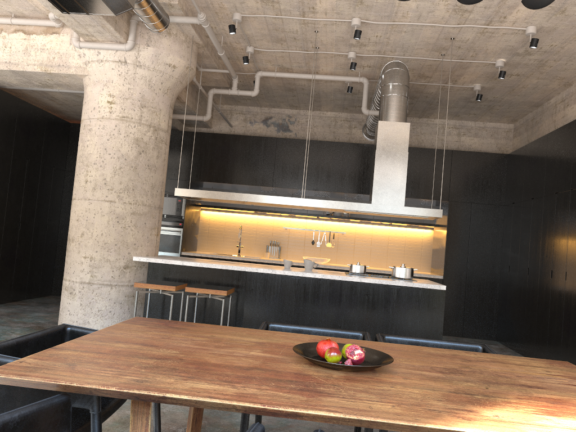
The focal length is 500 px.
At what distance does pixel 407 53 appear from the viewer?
20.9ft

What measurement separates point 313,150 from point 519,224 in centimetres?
339

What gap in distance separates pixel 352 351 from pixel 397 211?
3.77 meters

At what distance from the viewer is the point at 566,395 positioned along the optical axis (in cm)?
196

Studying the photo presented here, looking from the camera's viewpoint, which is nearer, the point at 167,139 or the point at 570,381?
the point at 570,381

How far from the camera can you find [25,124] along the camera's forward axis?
24.6 ft

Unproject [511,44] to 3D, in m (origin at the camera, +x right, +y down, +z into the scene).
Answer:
(2.61, -2.00, 5.83)

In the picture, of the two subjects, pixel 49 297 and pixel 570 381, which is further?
pixel 49 297

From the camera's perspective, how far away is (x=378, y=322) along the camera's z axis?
5.42 m

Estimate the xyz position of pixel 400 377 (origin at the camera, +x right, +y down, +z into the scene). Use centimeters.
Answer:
(45, 65, 201)

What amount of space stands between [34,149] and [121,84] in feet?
9.39

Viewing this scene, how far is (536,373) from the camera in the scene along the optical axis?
2.32 meters

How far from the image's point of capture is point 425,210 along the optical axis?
5.67 metres

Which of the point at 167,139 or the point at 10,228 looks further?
the point at 10,228

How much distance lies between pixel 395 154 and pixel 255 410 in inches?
184

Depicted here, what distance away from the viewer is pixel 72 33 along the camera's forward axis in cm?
583

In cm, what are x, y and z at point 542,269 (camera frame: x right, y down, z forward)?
(330, 70, 647)

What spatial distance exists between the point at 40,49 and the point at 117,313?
325 cm

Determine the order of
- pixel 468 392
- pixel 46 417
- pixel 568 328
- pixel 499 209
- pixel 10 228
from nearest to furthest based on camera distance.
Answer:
pixel 46 417 < pixel 468 392 < pixel 568 328 < pixel 10 228 < pixel 499 209

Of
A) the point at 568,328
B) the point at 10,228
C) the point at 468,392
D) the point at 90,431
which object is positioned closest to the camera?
the point at 468,392

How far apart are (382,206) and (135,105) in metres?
3.10

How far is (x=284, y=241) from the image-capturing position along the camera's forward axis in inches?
367

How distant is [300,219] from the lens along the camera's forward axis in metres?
9.33
